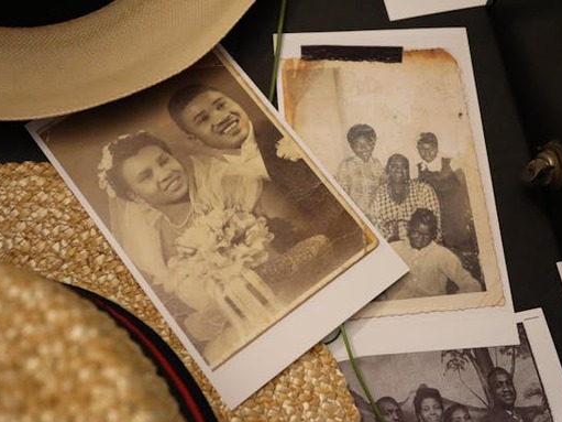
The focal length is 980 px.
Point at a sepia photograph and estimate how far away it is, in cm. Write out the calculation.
Location: (213, 207)
Opposite edges: (85, 111), (349, 313)
Span in the image = sqrt((349 - 85)**2 + (313 - 111)**2) = 332 px
Actual span ~ 17.1 cm
Depth = focal length * actual span / span in the image = 980 * 17.1 / 332 = 50.5 cm
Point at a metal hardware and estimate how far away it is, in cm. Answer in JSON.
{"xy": [548, 168], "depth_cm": 49.8}
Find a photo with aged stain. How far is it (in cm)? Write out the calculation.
Location: (403, 160)
Opposite edges: (337, 34), (480, 305)
Span in the image = sqrt((480 - 337)**2 + (305 - 34)**2) = 306 px
Actual span ~ 16.6 cm
Depth = focal length * actual span / span in the image = 980 * 16.6 / 306 = 53.2 cm
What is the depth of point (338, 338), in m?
0.497
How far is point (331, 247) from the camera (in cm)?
50.3
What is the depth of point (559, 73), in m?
0.489
